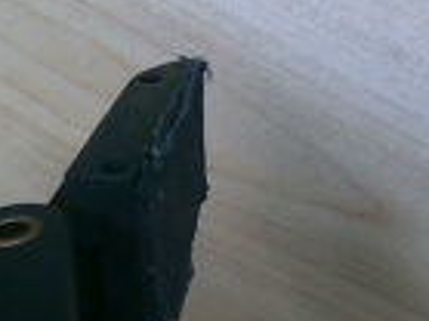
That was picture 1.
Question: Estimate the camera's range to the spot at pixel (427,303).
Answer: The picture puts the spot at pixel (427,303) at a depth of 12.6 cm.

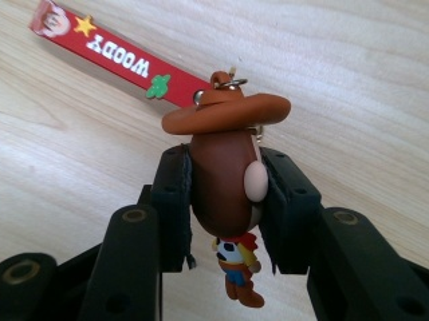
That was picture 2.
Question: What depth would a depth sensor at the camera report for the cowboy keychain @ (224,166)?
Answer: From the viewpoint of this photo, the cowboy keychain @ (224,166) is 9.1 cm away.

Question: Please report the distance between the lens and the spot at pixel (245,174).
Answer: The scene depth at the spot at pixel (245,174) is 9.0 cm.

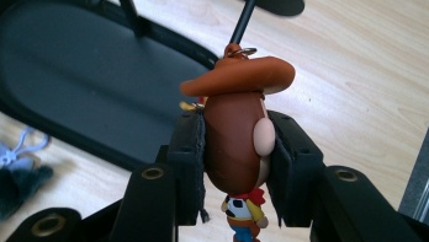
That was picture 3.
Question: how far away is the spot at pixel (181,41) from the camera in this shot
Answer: The scene depth at the spot at pixel (181,41) is 30.9 cm.

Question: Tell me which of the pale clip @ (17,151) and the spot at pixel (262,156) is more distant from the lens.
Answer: Between the spot at pixel (262,156) and the pale clip @ (17,151), the one that lies farther from the camera is the pale clip @ (17,151).

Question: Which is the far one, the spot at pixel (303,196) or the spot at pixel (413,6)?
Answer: Comparing how far the spot at pixel (303,196) and the spot at pixel (413,6) are from the camera, the farther is the spot at pixel (413,6).

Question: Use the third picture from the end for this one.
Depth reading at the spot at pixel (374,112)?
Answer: From where the picture was taken, the spot at pixel (374,112) is about 13.3 cm away.

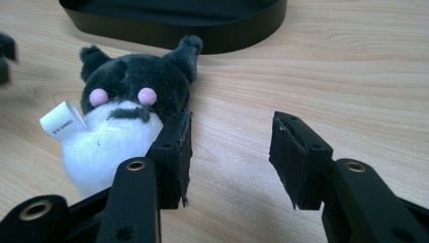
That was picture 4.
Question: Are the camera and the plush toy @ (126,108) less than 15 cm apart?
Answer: yes

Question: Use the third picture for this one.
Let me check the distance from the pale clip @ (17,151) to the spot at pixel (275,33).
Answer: Taking depth into account, the pale clip @ (17,151) and the spot at pixel (275,33) are 31.8 cm apart.

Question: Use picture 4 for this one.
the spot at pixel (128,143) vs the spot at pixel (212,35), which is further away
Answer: Between the spot at pixel (128,143) and the spot at pixel (212,35), the one lying at greater depth is the spot at pixel (212,35).

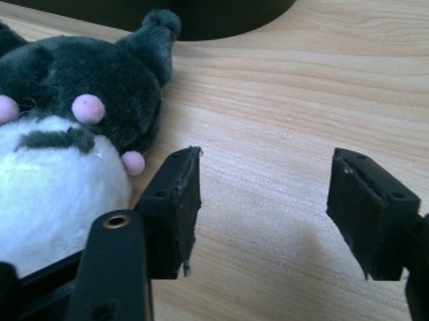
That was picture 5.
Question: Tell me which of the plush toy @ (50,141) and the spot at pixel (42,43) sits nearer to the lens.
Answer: Between the plush toy @ (50,141) and the spot at pixel (42,43), the one closer to the camera is the plush toy @ (50,141).

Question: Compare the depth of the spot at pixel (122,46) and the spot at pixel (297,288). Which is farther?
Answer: In terms of distance to the camera, between the spot at pixel (122,46) and the spot at pixel (297,288) the larger belongs to the spot at pixel (122,46).

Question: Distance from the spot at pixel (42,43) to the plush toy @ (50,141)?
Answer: The direct distance between the plush toy @ (50,141) and the spot at pixel (42,43) works out to 5.3 cm.

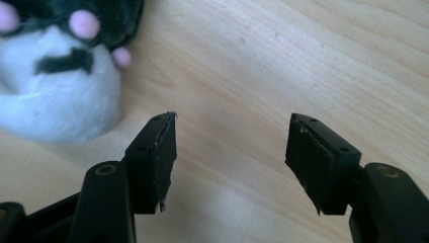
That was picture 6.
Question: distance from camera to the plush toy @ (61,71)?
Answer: The camera is separated from the plush toy @ (61,71) by 8.3 cm.

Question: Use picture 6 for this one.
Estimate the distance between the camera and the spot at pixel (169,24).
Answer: The spot at pixel (169,24) appears at a camera distance of 13.2 cm.

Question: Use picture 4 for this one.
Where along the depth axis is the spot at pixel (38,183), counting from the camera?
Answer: Along the camera's viewing axis, the spot at pixel (38,183) is 15.1 cm out.

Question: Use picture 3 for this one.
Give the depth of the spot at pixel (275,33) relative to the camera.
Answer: Relative to the camera, the spot at pixel (275,33) sits at a depth of 32.6 cm.

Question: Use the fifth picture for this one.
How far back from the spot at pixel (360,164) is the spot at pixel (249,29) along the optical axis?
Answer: The extra depth of the spot at pixel (249,29) over the spot at pixel (360,164) is 10.0 cm.

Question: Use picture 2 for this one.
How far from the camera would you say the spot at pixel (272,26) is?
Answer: Along the camera's viewing axis, the spot at pixel (272,26) is 16.1 cm out.

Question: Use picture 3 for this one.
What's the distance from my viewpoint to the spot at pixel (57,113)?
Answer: Measured from the camera, the spot at pixel (57,113) is 29.5 cm away.

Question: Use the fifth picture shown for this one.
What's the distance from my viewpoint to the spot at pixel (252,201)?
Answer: The distance between the lens and the spot at pixel (252,201) is 12.6 cm.

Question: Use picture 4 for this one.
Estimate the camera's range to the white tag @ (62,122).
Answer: Seen from the camera, the white tag @ (62,122) lies at a depth of 9.7 cm.

